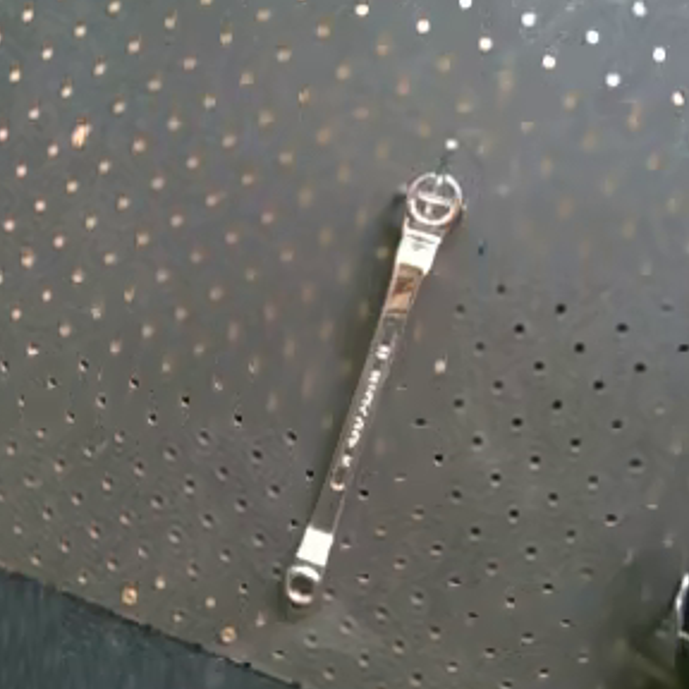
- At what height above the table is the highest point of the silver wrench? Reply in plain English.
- It reaches 238 mm.
